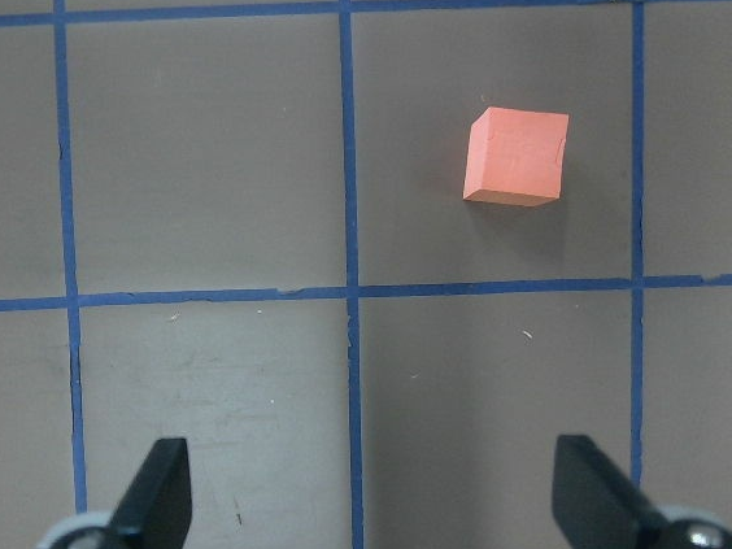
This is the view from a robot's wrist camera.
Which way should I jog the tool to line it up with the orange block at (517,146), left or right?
My answer: right.
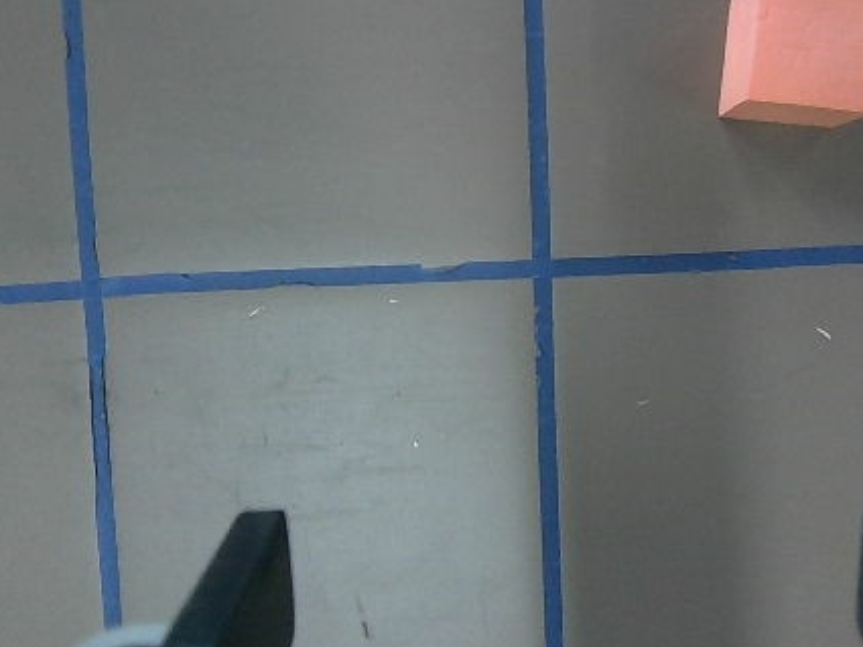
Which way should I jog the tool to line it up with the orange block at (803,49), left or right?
My answer: right.
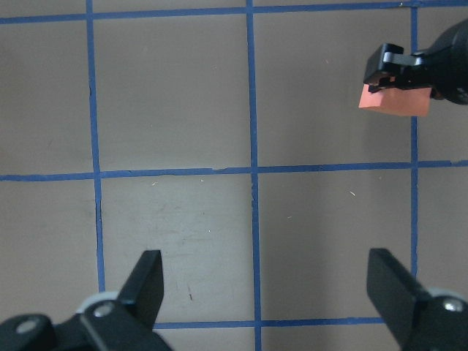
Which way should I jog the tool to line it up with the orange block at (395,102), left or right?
My answer: right.
